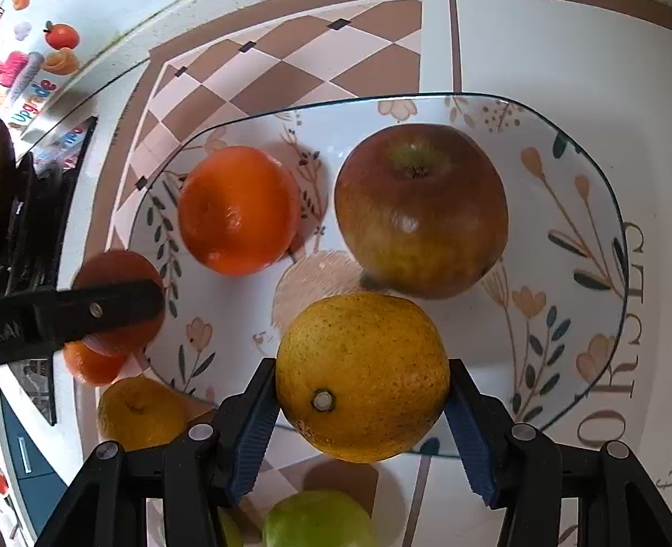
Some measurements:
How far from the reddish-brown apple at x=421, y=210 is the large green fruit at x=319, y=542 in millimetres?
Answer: 139
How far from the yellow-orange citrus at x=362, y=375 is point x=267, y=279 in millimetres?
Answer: 100
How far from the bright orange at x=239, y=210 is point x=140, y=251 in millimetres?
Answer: 115
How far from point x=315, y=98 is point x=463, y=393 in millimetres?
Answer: 186
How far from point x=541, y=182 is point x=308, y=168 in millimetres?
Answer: 117
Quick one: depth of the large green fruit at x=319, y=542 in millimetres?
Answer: 112
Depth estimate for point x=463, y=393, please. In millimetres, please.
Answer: 92
